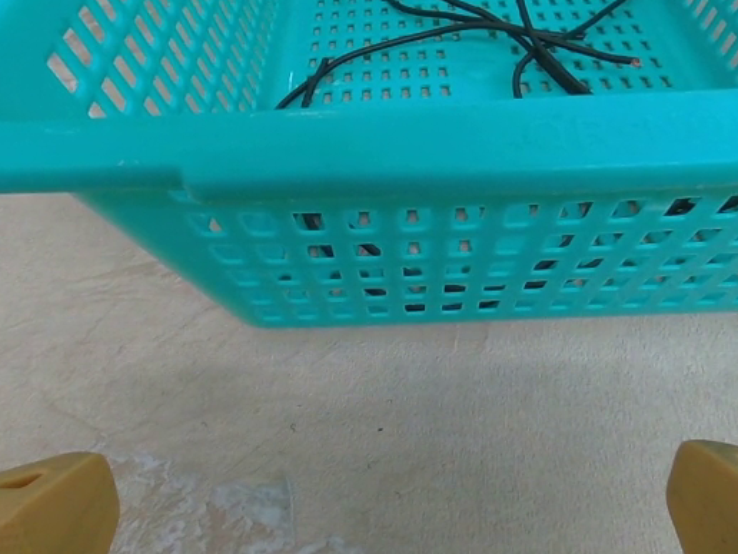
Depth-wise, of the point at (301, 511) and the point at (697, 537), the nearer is the point at (697, 537).
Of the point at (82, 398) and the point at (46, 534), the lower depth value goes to the point at (46, 534).
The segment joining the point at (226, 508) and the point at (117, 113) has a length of 109 millimeters.
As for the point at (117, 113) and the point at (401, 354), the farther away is the point at (401, 354).
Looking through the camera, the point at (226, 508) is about 152 millimeters away.
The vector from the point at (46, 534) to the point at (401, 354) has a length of 112 millimeters.
